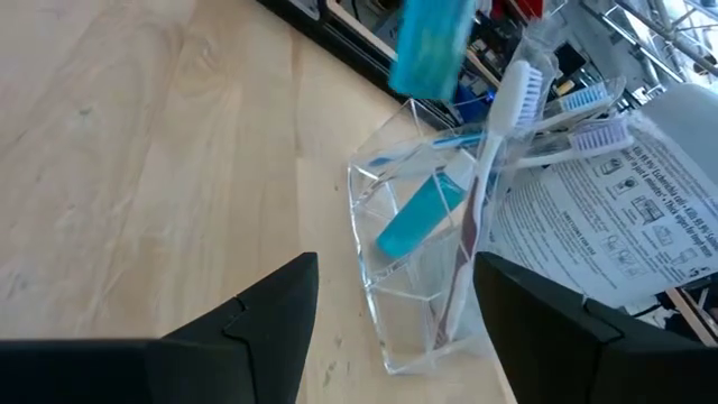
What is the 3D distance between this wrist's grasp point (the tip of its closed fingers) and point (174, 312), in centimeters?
10.4

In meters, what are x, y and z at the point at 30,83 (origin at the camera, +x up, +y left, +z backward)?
(0.056, 0.153, -0.166)

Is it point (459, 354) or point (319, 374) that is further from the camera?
point (459, 354)

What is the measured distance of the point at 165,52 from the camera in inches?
9.42

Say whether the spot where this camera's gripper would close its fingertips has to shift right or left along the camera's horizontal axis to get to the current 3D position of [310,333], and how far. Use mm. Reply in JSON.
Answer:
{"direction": "left", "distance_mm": 24}

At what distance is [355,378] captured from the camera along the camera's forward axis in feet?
0.648

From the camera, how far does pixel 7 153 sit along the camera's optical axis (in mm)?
144

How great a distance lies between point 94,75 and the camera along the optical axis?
192 millimetres

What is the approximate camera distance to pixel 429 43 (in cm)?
18.7

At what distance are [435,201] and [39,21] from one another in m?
0.245

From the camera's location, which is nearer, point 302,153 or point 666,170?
point 666,170

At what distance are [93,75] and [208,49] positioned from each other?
0.099 metres

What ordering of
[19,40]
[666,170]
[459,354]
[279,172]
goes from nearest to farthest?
1. [19,40]
2. [666,170]
3. [279,172]
4. [459,354]

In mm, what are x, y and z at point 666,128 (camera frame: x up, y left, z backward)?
(42, -171, -201)

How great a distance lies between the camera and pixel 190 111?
0.225 m

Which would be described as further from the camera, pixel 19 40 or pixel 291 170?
pixel 291 170

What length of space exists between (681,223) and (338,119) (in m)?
0.271

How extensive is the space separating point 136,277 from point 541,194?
0.237 metres

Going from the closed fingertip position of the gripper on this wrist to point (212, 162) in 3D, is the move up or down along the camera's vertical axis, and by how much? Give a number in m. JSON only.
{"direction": "up", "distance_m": 0.043}

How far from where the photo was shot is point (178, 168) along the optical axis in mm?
196

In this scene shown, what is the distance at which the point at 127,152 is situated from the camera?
18.0 cm

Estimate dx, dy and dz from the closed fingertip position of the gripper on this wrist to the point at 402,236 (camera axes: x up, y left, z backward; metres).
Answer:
(-0.005, -0.019, -0.156)

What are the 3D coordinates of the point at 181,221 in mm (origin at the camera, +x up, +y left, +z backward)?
(-9, 89, -179)

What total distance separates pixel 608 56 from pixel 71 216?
17.972ft

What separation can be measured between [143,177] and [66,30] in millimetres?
98

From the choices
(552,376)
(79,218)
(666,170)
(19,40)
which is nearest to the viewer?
(552,376)

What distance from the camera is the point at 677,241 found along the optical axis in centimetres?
19.8
